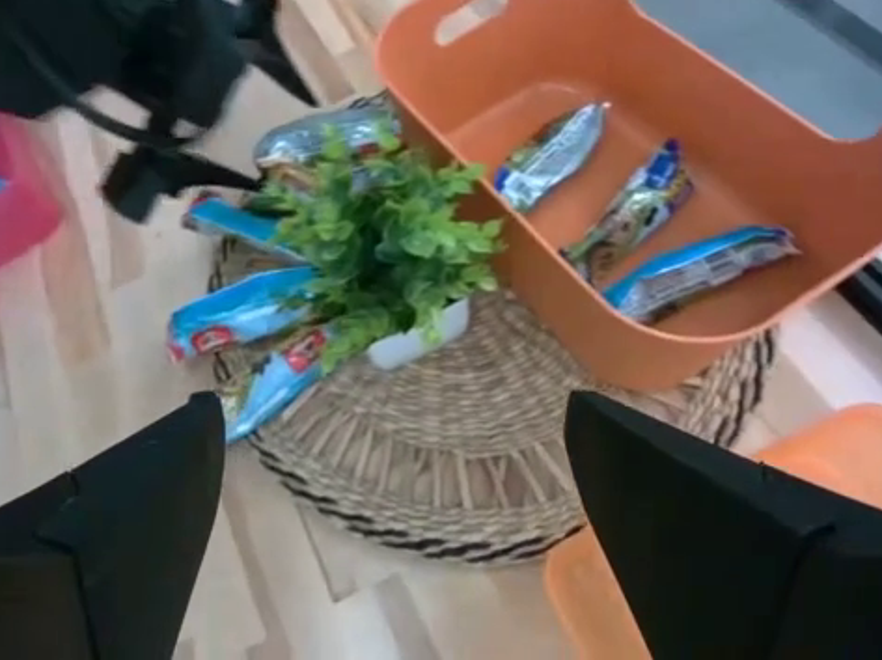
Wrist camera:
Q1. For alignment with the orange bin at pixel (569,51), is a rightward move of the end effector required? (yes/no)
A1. yes

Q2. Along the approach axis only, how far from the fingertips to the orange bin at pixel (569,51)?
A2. 0.386 metres

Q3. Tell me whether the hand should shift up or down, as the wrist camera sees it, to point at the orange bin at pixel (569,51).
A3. up

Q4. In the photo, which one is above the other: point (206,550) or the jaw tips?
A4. the jaw tips

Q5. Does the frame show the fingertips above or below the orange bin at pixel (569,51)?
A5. below

